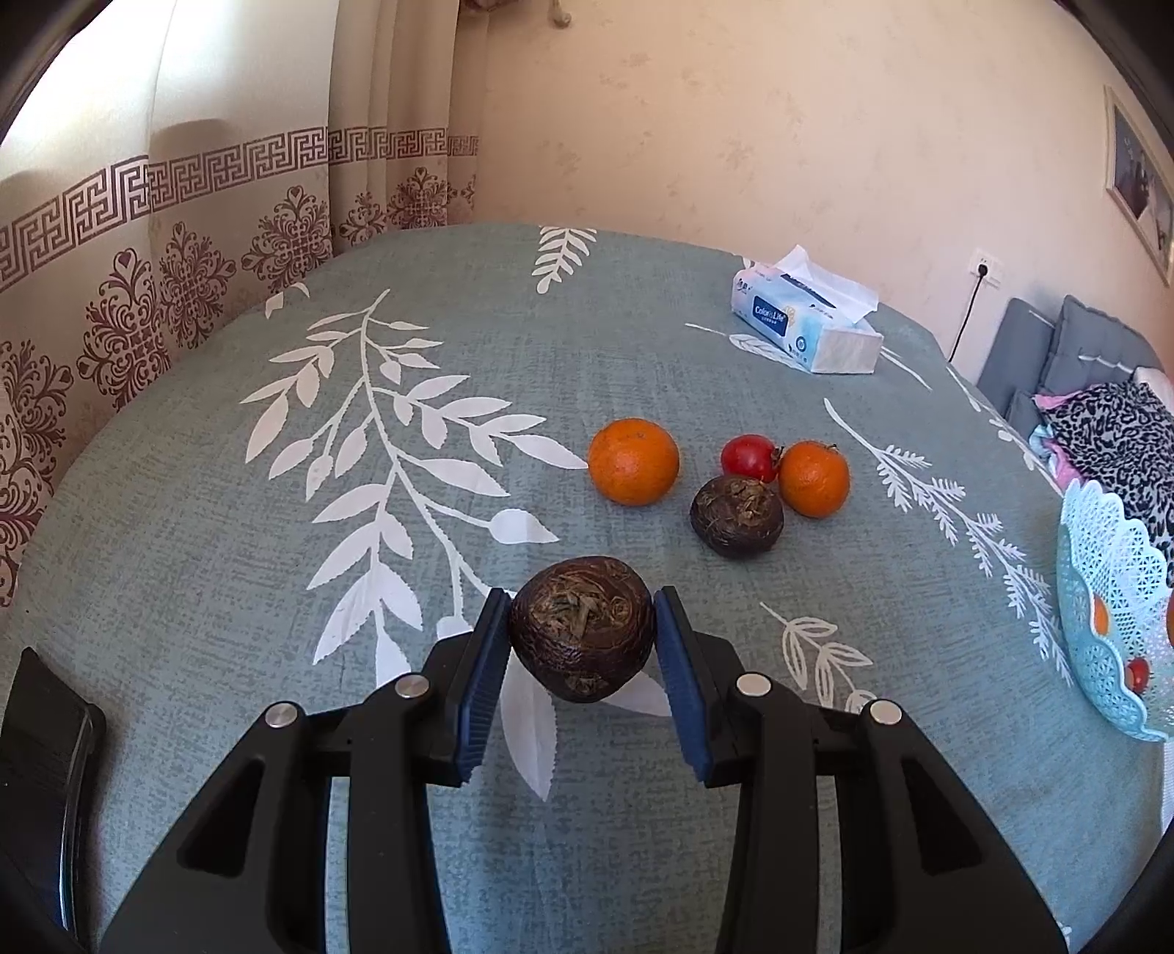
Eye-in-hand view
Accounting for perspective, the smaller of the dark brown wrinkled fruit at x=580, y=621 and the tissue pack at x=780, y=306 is the dark brown wrinkled fruit.
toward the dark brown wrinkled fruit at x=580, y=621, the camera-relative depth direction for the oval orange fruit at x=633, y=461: closer
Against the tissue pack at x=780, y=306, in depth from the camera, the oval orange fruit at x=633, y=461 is closer.
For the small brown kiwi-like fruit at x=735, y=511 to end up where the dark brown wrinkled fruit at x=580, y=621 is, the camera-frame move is 6.2 centimeters left, 2.2 centimeters down and 6.9 centimeters back.
